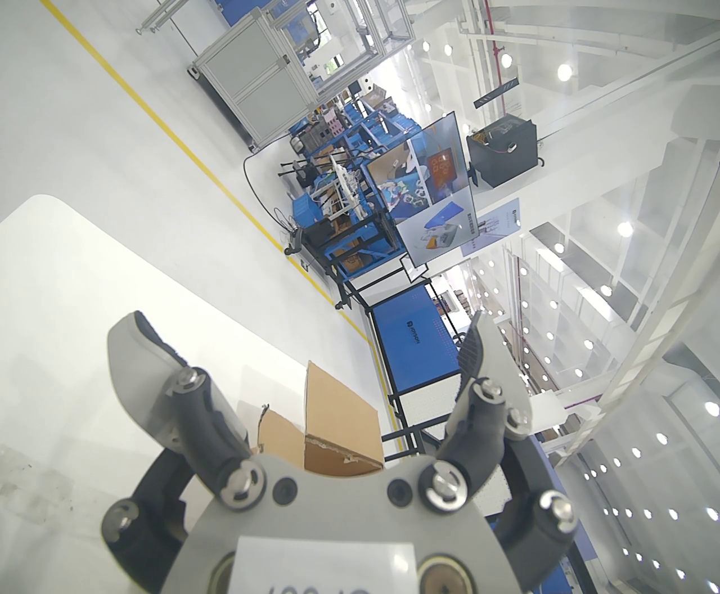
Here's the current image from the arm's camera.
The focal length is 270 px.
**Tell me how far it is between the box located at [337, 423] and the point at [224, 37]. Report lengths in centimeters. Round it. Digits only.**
325

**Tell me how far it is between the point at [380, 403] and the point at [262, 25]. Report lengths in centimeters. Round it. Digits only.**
381

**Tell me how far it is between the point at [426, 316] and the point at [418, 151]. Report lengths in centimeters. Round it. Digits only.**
215

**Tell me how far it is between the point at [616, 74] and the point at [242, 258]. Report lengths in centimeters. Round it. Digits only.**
503

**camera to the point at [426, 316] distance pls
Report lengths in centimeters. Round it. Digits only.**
375

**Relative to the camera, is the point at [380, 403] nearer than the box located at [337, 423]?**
no

